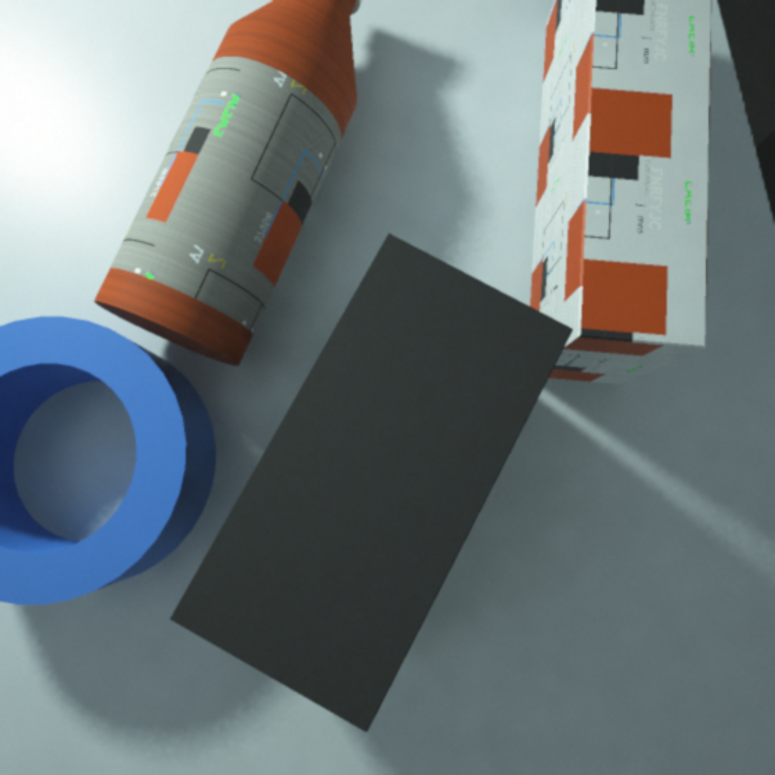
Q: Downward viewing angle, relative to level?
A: 82°
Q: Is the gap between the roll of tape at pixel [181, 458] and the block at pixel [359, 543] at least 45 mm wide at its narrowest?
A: no
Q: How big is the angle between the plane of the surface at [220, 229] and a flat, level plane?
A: 23°
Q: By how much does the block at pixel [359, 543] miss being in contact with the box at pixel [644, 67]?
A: 7 mm
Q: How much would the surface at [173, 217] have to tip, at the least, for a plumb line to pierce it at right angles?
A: 10°
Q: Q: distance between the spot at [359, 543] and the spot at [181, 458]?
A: 96 mm
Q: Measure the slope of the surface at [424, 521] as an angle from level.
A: 0°
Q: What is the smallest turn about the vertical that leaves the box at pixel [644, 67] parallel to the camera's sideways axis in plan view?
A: 85°
